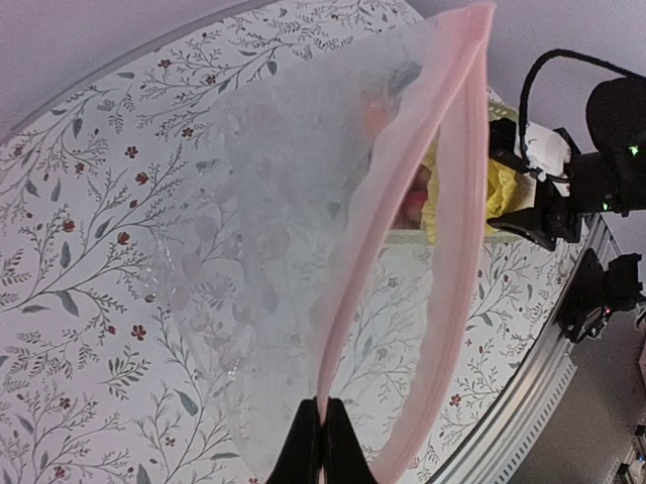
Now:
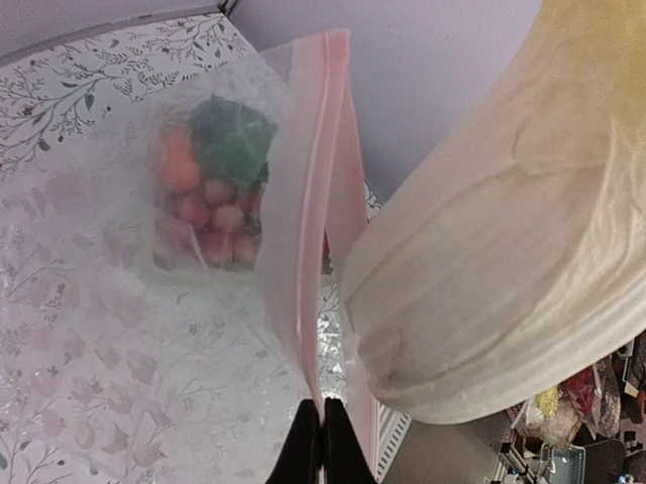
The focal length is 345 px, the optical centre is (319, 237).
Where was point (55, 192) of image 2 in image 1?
[252, 153]
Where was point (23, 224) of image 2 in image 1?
[223, 184]
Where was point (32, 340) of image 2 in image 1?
[236, 293]
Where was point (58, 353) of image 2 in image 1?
[262, 305]
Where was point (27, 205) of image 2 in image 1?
[226, 166]
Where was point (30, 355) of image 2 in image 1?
[233, 307]
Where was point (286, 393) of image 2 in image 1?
[468, 348]
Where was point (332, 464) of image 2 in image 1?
on the gripper
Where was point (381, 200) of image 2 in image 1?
hidden
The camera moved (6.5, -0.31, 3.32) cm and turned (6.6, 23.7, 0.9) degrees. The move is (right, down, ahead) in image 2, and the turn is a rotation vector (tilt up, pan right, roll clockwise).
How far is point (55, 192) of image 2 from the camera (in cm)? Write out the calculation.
In image 1: (252, 153)
Lens distortion: too large to triangulate
Estimated depth ≈ 31.8 cm
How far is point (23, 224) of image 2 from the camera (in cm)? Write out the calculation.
In image 1: (223, 184)
Lens distortion: too large to triangulate
Estimated depth ≈ 28.3 cm
